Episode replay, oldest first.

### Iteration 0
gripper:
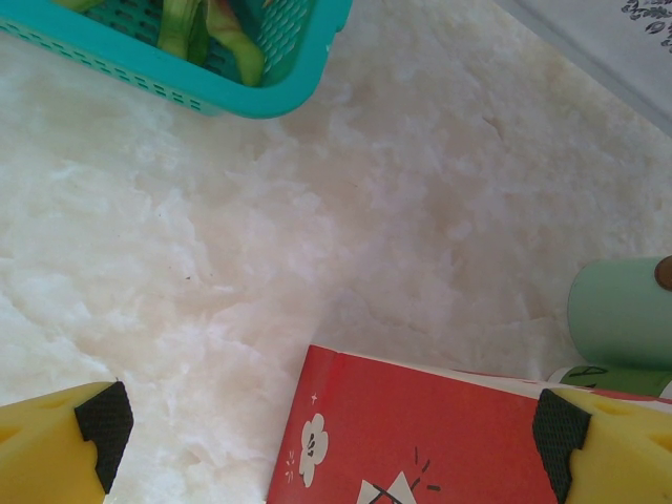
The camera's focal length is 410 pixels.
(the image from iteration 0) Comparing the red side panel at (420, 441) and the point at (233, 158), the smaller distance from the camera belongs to the red side panel at (420, 441).
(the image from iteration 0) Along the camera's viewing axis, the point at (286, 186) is 295 millimetres out.

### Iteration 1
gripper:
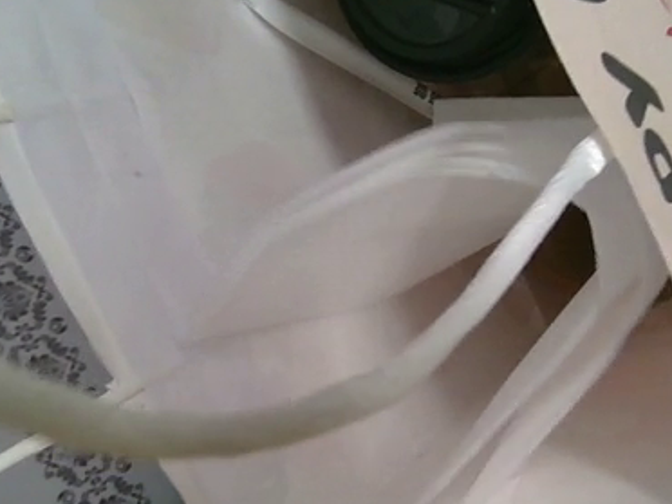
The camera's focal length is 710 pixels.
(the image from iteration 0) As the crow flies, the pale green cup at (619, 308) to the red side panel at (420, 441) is 274 millimetres.
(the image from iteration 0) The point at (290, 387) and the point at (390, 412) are 117 millimetres apart.
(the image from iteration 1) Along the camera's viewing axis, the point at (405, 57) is 262 millimetres out.
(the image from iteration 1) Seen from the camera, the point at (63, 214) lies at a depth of 177 millimetres.
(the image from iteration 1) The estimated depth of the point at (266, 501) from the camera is 177 millimetres.
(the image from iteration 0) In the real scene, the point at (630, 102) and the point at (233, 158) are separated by 442 millimetres, point to point.
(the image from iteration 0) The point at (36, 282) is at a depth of 237 millimetres.
